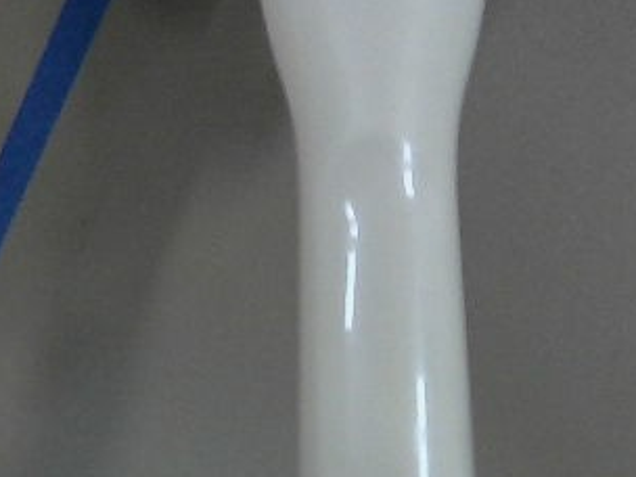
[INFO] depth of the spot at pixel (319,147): 5.2 inches
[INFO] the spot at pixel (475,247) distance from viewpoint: 9.9 inches
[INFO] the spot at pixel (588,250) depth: 9.9 inches
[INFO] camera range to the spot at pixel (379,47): 5.1 inches
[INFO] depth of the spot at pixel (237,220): 9.9 inches
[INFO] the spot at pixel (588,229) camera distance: 9.8 inches
